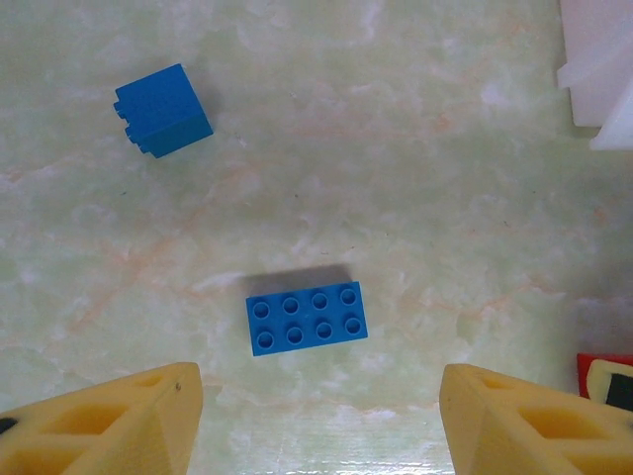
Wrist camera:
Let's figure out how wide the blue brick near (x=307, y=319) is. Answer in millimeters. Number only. 31
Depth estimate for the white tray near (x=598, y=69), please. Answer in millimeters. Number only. 236
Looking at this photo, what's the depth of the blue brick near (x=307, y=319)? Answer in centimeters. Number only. 21.4
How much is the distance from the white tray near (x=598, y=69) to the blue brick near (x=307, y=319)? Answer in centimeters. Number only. 23.3
